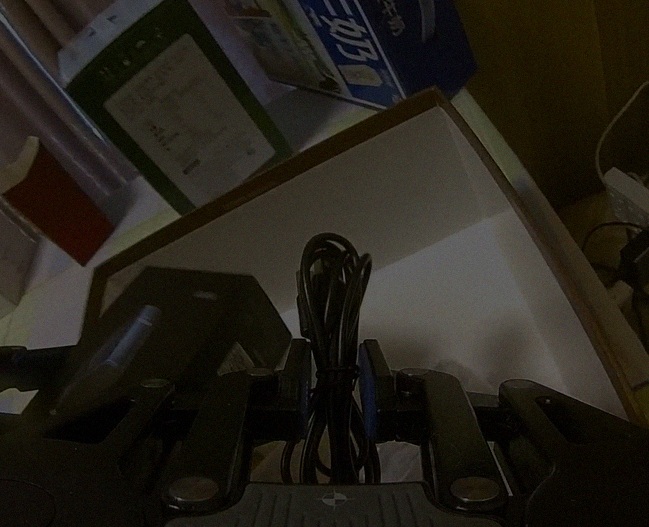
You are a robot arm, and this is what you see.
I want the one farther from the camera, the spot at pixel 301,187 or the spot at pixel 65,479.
The spot at pixel 301,187.
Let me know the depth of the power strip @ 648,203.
49.3 centimetres.
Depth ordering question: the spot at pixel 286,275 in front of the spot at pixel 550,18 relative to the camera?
Yep.
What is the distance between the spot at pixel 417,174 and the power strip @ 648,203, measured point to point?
40.9 centimetres.
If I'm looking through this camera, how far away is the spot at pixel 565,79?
57.5 centimetres.
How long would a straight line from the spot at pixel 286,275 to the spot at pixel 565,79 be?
51.3 centimetres.
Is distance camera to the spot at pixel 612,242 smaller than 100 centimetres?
Yep.
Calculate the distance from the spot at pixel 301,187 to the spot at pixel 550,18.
46.9 centimetres.
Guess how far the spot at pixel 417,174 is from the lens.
27.5 centimetres.
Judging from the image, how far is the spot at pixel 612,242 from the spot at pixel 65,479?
65.0 centimetres.
